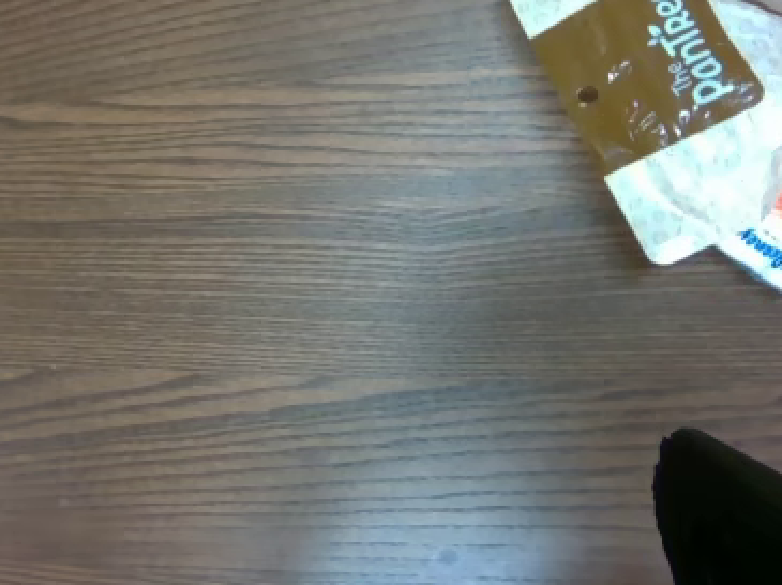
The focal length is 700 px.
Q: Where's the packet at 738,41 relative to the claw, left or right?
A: Right
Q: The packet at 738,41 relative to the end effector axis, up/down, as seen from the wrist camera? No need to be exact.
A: Up: 0.02 m
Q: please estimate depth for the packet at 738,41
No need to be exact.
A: About 0.27 m
